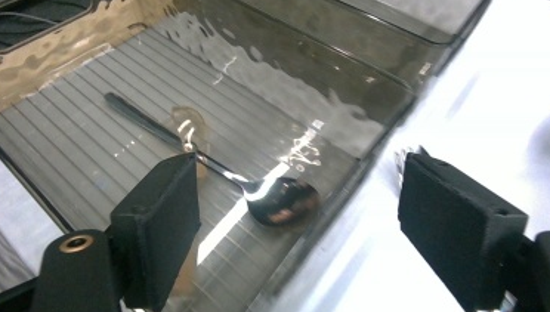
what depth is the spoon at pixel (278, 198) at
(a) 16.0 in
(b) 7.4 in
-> b
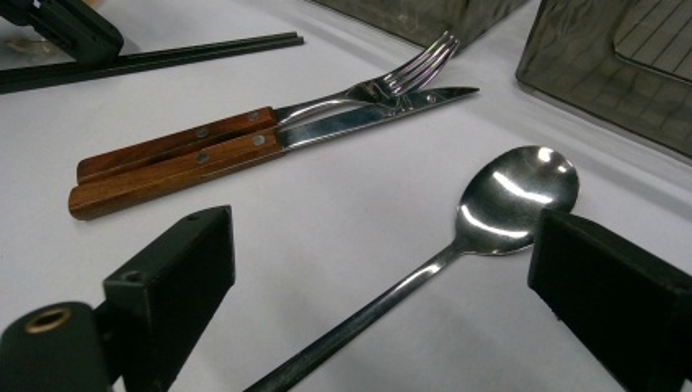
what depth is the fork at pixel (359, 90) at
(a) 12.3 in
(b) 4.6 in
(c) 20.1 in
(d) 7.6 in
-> d
